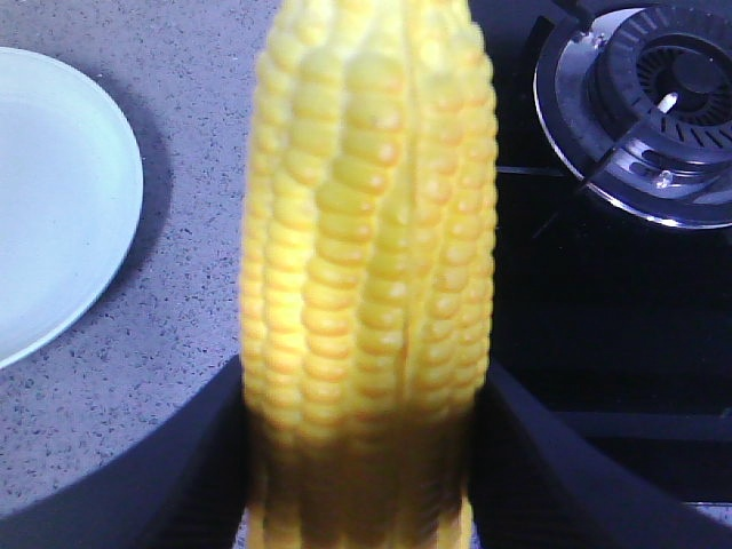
Find the distance between the point at (567,117) and the camera. Measure in mm. Use a full sentence. The distance from the camera to the point at (567,117) is 357 mm.
From the camera, how far is the point at (128,472) (mm)? Use a full sentence. By my estimate, the point at (128,472) is 72 mm from the camera.
How long would a straight line from the point at (611,188) to the point at (567,117) be (mm)? Use a full sentence. The real-world distance between the point at (611,188) and the point at (567,117) is approximately 53 mm.
Which is nearer in depth, the point at (611,188) or the point at (318,371)? Use a full sentence. Weighing the point at (611,188) against the point at (318,371) for camera distance, the nearer is the point at (318,371).
For this image, determine the depth of the point at (598,345). Measure in mm. Use a full sentence. In camera coordinates, the point at (598,345) has a depth of 312 mm.
The point at (435,95) is less than 40 mm from camera, true? (Y/N) N
The point at (459,84) closer than 40 mm to the lens? (Y/N) N
